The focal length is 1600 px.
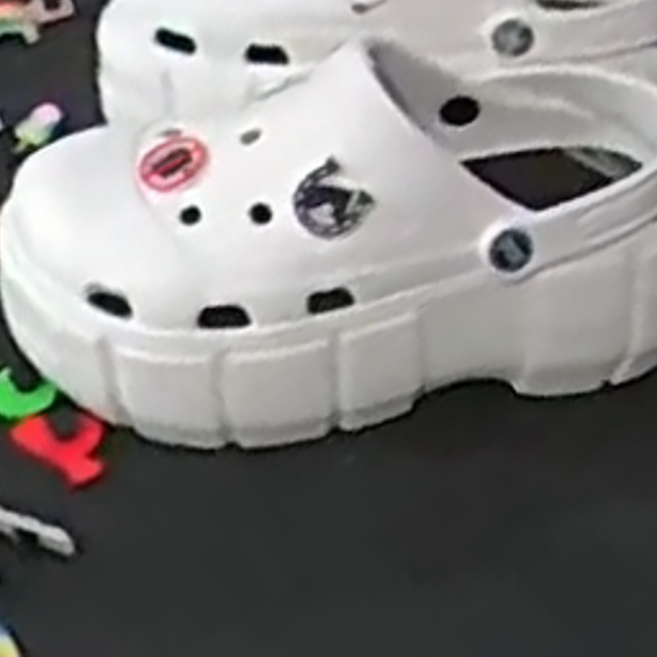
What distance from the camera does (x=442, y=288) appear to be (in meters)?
0.543

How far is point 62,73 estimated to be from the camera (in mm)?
727

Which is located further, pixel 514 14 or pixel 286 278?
pixel 514 14

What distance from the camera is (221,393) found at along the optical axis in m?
0.544

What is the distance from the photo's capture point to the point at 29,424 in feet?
1.869

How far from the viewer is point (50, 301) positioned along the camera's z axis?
21.46 inches

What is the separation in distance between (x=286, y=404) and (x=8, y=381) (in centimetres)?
10.6

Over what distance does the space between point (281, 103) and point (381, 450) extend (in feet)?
0.428

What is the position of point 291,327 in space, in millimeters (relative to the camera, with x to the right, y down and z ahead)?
(-12, -1, 530)

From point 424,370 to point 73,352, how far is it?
120 mm

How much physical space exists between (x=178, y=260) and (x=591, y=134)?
0.545 feet

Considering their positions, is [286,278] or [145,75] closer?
[286,278]

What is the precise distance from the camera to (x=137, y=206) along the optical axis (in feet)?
1.757

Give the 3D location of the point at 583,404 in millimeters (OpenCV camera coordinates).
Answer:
(96, 28, 596)

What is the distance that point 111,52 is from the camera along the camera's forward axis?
65.4cm

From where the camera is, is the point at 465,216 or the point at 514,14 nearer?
the point at 465,216

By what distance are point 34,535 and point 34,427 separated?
5.4 centimetres

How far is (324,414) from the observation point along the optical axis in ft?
1.828

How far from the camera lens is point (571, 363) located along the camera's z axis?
1.871 ft

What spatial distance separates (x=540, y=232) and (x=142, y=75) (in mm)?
194

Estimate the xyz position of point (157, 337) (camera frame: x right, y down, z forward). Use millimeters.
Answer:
(-56, 3, 535)
